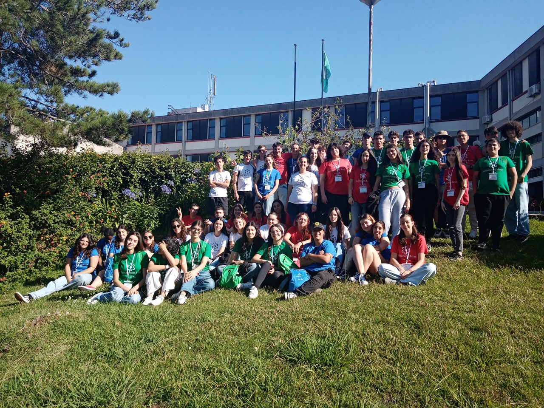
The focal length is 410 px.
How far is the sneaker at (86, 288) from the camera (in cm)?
520.0
